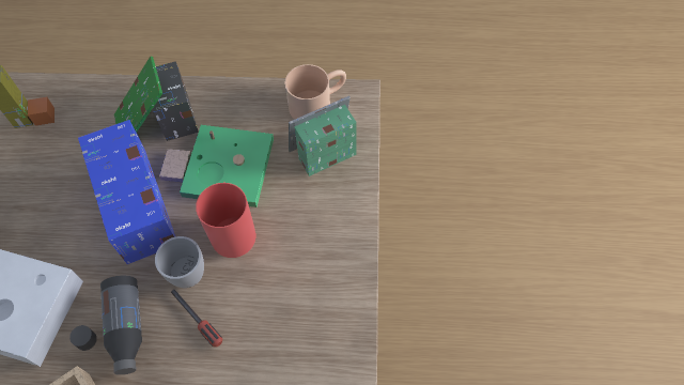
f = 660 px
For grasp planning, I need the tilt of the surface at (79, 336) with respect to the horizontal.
around 0°
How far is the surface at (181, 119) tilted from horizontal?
around 90°
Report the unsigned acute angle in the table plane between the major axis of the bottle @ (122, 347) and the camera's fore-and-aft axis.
around 12°
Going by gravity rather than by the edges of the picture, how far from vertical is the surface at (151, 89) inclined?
around 39°
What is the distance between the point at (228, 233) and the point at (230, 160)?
around 19cm
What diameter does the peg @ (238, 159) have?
around 2cm
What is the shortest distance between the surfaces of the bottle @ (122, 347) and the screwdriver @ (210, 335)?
around 5cm
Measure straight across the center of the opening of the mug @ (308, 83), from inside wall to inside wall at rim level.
around 7cm
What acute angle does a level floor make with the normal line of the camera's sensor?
around 61°
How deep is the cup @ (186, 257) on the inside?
around 6cm
